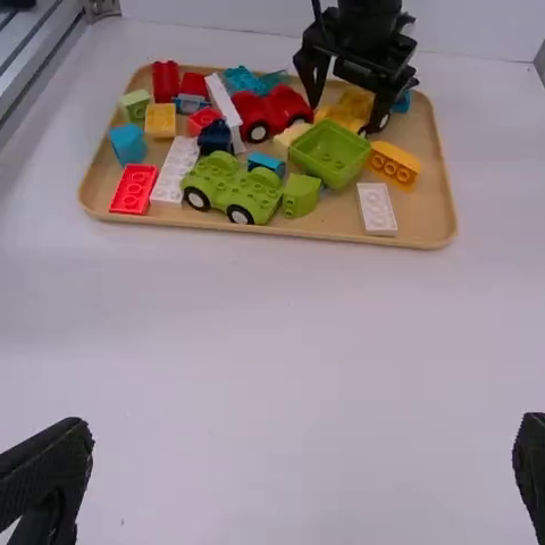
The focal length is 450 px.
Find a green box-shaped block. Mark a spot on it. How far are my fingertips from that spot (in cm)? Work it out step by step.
Where the fingertips would meet: pixel (306, 441), depth ≈ 9.5 cm
Green box-shaped block: pixel (330, 152), depth ≈ 47.7 cm
Forward = object depth - fingertip depth = 47.7 - 9.5 = 38.2 cm
Right of the fingertips ≈ 2.9 cm
Down from the fingertips ≈ -16.9 cm
Straight-line distance = √(forward² + right² + down²) = √(38.2² + 2.9² + (-16.9)²) = 41.9 cm
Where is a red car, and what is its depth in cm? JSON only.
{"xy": [275, 112], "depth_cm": 50.5}
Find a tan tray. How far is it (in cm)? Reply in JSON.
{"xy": [424, 209], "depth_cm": 47.2}
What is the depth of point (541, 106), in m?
0.61
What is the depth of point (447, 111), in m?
0.58
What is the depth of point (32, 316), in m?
0.37
